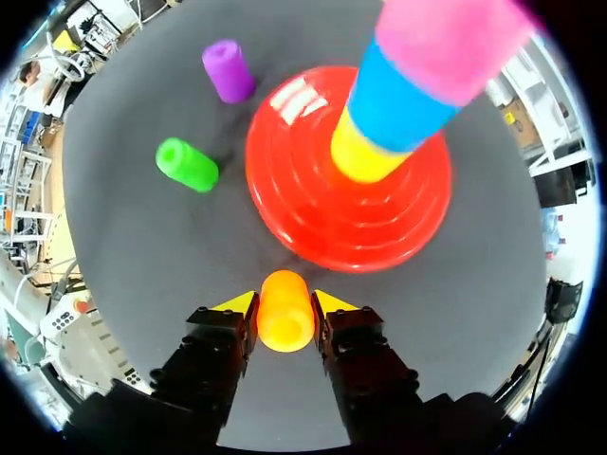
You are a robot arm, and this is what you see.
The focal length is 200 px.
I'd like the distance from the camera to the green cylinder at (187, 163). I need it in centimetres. 11.3
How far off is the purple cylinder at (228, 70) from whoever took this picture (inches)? 4.6
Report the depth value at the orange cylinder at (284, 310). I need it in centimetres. 8.5
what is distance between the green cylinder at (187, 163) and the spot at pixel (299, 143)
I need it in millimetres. 75
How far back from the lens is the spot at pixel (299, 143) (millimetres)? 128
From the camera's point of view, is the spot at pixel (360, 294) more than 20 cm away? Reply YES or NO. NO
